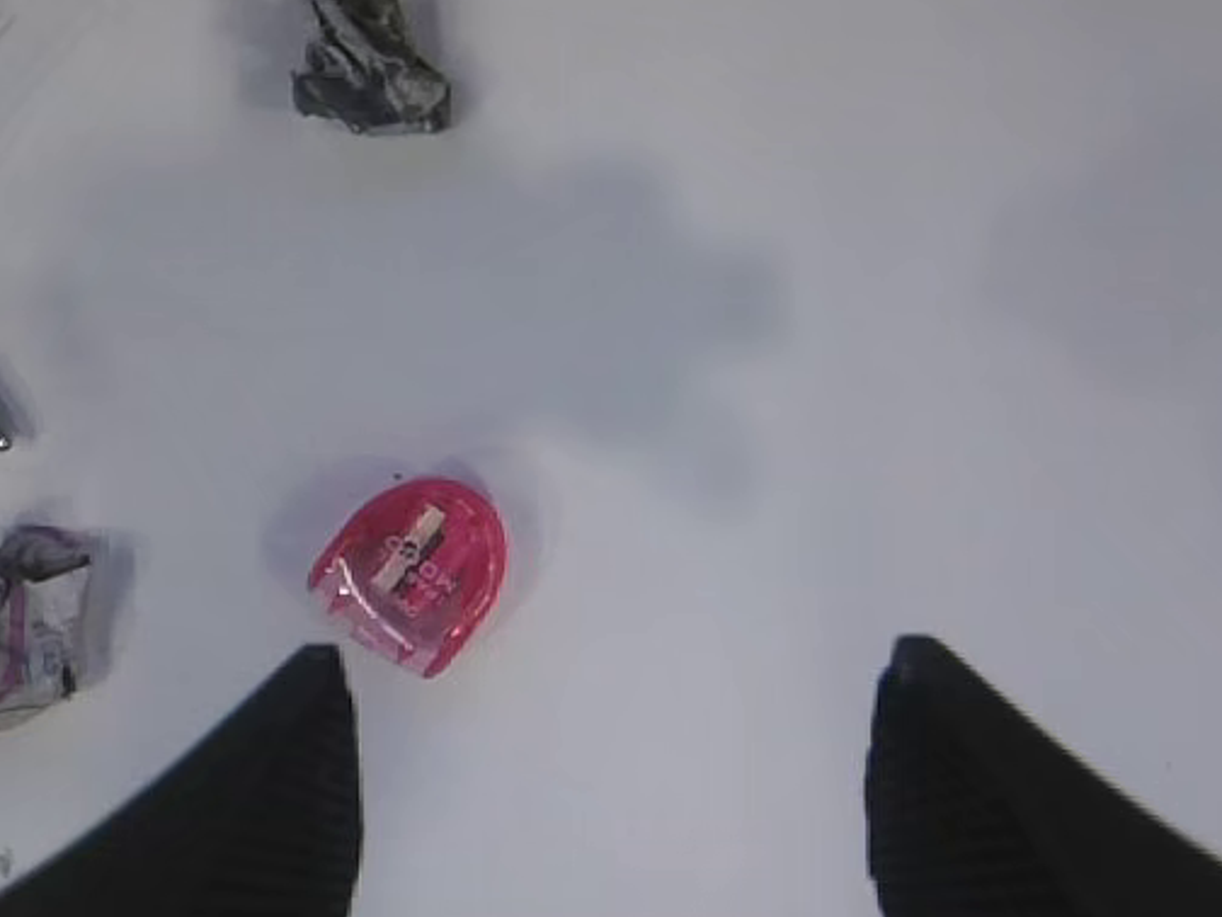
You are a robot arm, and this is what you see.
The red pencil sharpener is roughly 0.035 m across.
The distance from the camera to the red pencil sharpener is 0.259 m.
